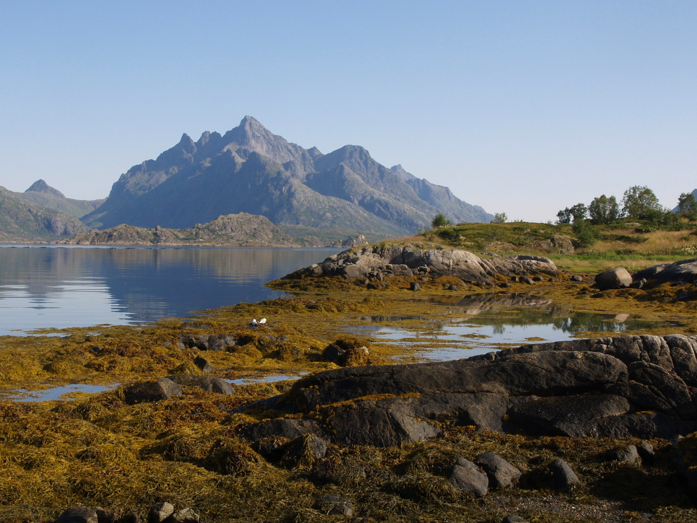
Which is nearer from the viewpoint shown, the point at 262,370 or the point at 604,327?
the point at 262,370

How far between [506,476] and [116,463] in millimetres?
6045

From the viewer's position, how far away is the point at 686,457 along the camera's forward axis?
8998 mm

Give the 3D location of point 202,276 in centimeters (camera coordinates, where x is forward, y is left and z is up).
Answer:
(6570, 1737, -182)

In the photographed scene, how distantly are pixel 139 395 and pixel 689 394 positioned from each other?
11.2m

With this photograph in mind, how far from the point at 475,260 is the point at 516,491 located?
165 feet

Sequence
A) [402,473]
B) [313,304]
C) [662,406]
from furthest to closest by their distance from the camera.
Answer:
1. [313,304]
2. [662,406]
3. [402,473]

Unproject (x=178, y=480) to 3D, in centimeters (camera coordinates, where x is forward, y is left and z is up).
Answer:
(832, 256, -329)

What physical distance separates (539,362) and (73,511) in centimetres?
869

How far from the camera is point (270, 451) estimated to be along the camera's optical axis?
9.28 meters

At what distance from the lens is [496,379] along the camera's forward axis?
1135cm

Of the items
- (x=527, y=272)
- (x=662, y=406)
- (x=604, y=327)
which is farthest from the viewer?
(x=527, y=272)

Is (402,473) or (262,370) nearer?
(402,473)

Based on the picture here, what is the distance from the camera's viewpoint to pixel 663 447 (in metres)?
9.87

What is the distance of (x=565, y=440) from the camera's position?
10039 mm

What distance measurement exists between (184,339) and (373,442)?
41.6 feet

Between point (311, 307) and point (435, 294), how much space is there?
15.4 metres

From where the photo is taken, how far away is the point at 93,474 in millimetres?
8344

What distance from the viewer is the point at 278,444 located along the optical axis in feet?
30.9

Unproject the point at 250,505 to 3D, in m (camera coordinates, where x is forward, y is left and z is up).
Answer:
(7.66, 1.35, -3.35)

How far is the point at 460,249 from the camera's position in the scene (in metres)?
63.7

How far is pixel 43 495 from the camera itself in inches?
302

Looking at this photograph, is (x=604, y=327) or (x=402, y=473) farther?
(x=604, y=327)
